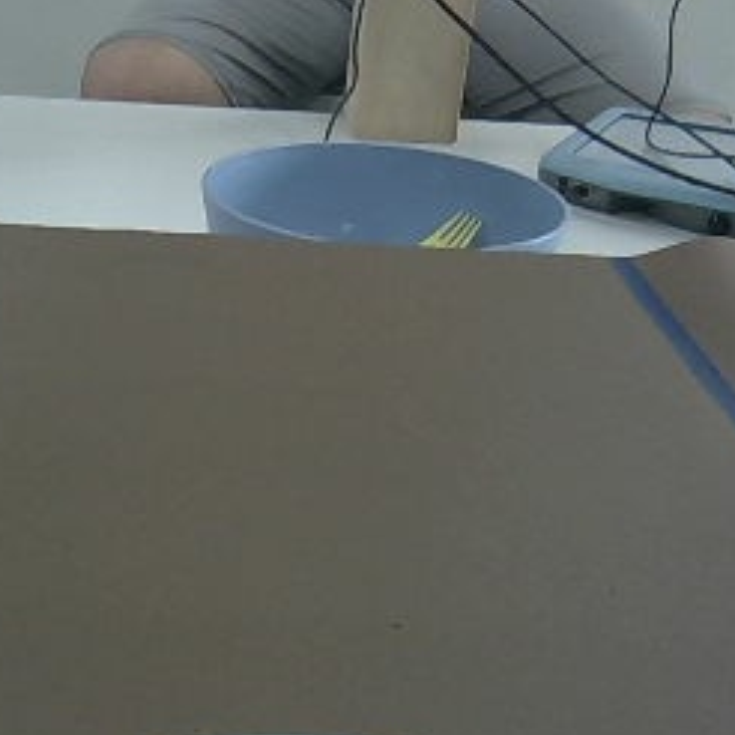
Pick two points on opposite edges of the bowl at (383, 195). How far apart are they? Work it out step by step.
True size ≈ 19.6 cm
Edge pixels: (204, 185), (562, 202)
Size in the image = √((562 − 204)² + (202 − 185)²) = 358 px
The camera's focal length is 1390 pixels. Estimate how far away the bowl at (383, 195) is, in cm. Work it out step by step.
Distance = focal length × true size ÷ size in the image = 1390 × 19.6 ÷ 358 = 76.1 cm
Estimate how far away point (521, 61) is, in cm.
144.3
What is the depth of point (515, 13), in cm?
145.6
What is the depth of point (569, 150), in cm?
110.5
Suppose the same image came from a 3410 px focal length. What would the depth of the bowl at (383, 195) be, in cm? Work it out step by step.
Distance = focal length × true size ÷ size in the image = 3410 × 19.6 ÷ 358 = 186.7 cm
